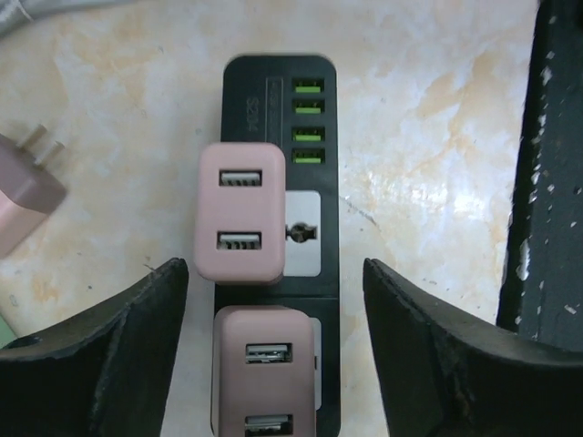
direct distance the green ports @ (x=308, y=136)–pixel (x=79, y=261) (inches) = 5
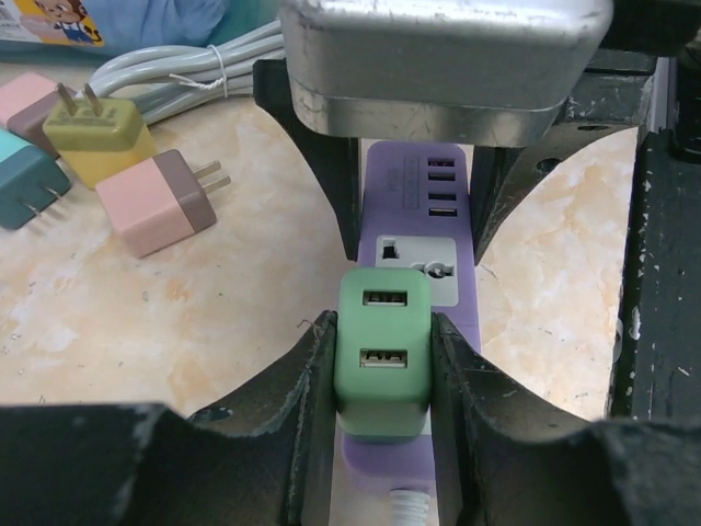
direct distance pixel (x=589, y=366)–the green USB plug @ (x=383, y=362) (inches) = 5
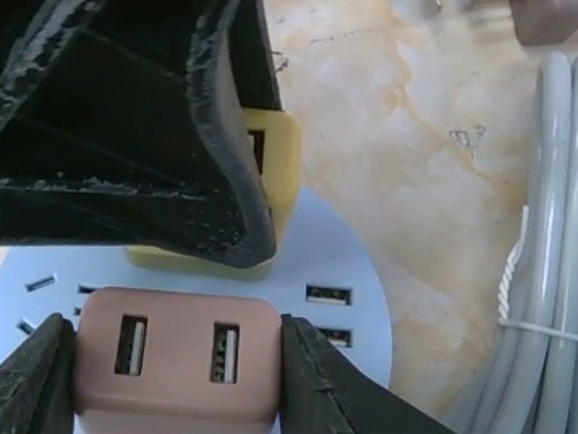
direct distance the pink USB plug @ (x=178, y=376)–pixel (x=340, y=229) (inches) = 3
